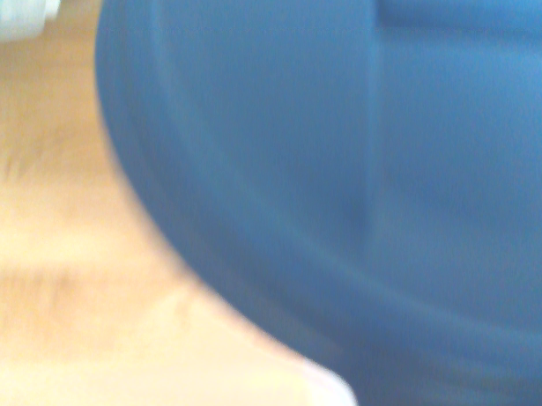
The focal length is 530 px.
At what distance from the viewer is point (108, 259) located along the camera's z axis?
0.28m

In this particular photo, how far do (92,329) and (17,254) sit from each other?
0.178 ft

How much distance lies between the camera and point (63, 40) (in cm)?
30.8

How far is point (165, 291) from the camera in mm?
280

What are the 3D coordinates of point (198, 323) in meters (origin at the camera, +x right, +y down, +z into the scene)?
(-0.037, 0.063, 0.279)

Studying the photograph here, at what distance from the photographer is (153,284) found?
280 mm

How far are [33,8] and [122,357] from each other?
0.18m

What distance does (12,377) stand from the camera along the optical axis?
26.1 cm

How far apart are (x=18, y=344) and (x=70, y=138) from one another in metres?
0.11

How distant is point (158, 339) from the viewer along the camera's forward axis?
0.27 meters

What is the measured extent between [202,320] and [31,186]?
0.376 feet

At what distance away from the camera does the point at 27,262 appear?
0.28 m

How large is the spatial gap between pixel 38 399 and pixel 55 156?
124 mm

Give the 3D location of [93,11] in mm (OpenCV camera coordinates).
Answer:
(-103, -112, 315)

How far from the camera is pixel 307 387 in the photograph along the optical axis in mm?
278

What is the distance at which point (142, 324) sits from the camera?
0.28m

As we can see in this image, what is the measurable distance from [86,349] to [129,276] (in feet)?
0.13

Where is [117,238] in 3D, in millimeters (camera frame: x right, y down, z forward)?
(-81, 19, 284)
